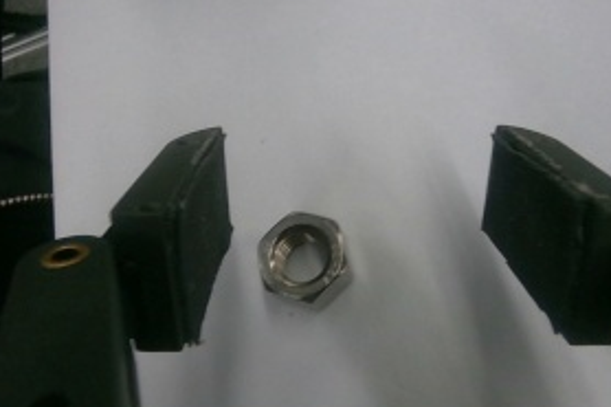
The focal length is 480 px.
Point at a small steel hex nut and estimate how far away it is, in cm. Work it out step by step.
Location: (300, 229)
Endpoints: (304, 214), (304, 302)
Apparent size = 302 - 214 = 88 px
Physical size ~ 2.1 cm
Depth = focal length * physical size / apparent size = 480 * 2.1 / 88 = 11.5 cm
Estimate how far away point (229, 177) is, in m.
0.141
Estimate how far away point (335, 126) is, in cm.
14.2
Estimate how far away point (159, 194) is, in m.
0.075
